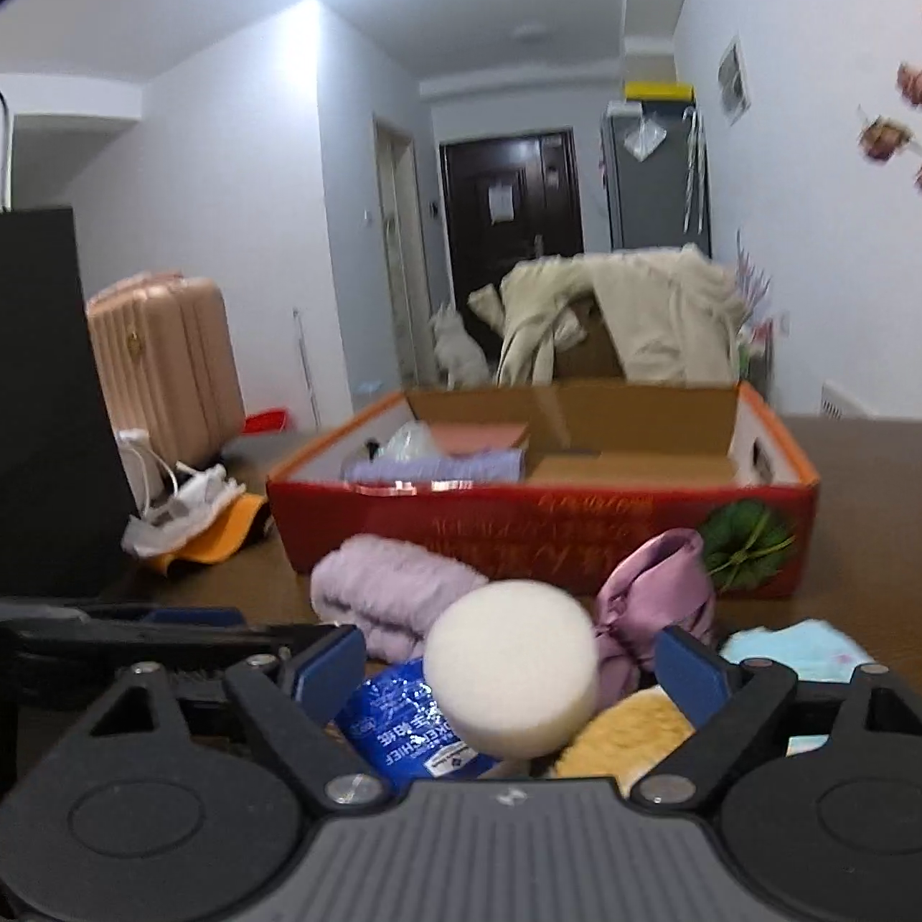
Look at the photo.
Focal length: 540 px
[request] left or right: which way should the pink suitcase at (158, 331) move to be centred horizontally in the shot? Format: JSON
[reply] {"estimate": "right"}
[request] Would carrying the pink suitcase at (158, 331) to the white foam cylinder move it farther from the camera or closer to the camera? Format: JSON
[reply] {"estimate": "closer"}
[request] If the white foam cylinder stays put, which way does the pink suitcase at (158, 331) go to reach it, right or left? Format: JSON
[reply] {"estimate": "right"}
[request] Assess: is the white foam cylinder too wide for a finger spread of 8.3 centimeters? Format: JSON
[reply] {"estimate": false}
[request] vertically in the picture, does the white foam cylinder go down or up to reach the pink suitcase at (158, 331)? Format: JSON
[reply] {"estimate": "up"}
